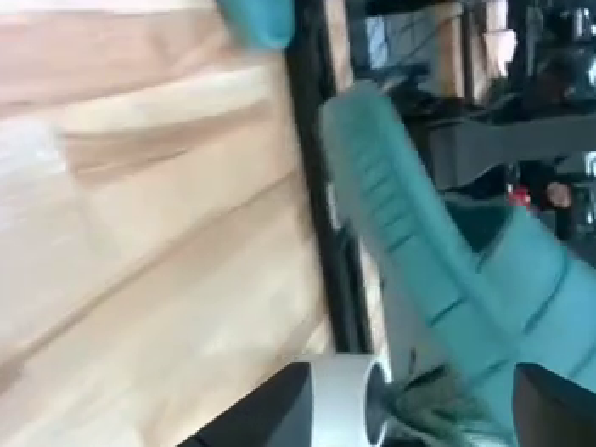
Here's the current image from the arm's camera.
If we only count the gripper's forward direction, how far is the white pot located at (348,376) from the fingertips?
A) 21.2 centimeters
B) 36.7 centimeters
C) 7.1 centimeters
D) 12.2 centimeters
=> B) 36.7 centimeters
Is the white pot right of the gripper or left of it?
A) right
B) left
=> B) left
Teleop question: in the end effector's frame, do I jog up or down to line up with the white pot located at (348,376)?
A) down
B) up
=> A) down
